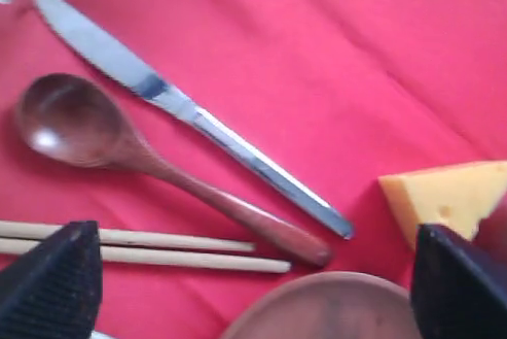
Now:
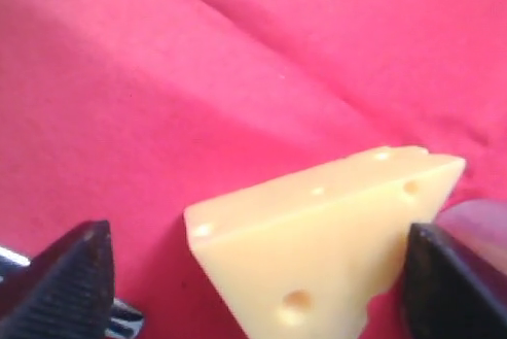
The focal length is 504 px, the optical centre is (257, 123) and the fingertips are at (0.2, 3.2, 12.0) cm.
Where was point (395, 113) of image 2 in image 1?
[483, 143]
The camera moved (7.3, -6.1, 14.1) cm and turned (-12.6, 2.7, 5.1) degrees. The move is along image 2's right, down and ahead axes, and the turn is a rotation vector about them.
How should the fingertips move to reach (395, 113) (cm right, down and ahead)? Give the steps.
In image 1: (483, 143)
Lens distortion: small
Without the rotation = (483, 143) rotated by (12.6, -2.7, -5.1) degrees = (455, 13)
Parallax in y = 13 − 113 = -100 px
Pixels from centre = 13 − 123 = -110 px
Depth = (focal length × move down − pixels from centre × move ahead) ÷ parallax = (504 × (-6.1) − (-110) × 14.1) ÷ (-100) = (-3074.4 − (-1551)) ÷ (-100) = -1523.4 ÷ (-100) = 15.2 cm
Right of the camera = (x − centre x) × depth ÷ focal length = (395 − 257) × 15.2 ÷ 504 = 4.2 cm
Down from the camera = (y − centre y) × depth ÷ focal length = (113 − 123) × 15.2 ÷ 504 = -0.3 cm
Offset = (right, down, depth) − fingertips = (4.2, -0.3, 15.2) − (0.2, 3.2, 12.0) = (4.0, -3.5, 3.2) cm
Would closing now pinch that exact spot? no
